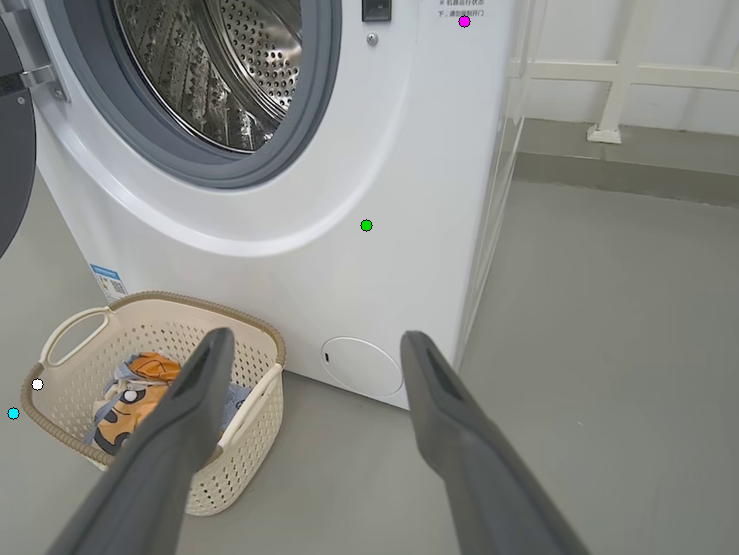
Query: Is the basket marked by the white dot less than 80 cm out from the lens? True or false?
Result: True
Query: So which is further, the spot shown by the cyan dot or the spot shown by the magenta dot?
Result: The spot shown by the cyan dot
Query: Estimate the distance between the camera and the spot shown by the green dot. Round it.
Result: 40 cm
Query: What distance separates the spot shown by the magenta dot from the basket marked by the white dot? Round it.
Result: 55 cm
